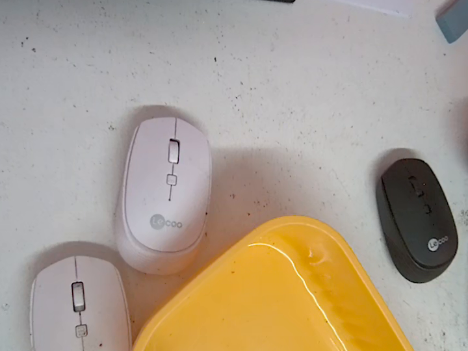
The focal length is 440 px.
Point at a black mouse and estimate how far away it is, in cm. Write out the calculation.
Position in the image: (416, 217)
Edges: (382, 230), (450, 209)
Apparent span = sqrt((450 - 382)^2 + (230 - 209)^2) = 71 px
True span ≈ 5.9 cm
Depth = focal length * true span / apparent span = 440 * 5.9 / 71 = 36.6 cm
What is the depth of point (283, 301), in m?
0.337
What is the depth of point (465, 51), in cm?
40.6
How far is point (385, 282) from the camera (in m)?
0.374
